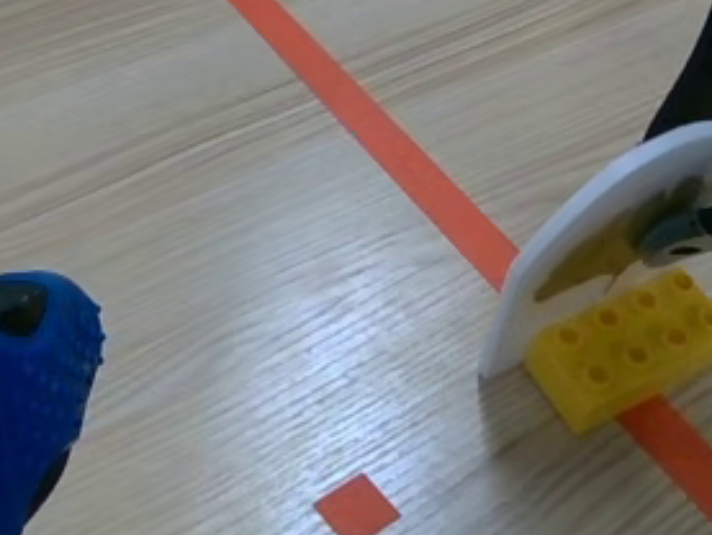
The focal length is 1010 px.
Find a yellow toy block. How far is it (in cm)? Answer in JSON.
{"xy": [651, 338], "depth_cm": 33.4}
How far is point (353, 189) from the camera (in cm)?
40.6
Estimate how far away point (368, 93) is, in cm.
44.4
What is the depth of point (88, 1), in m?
0.485
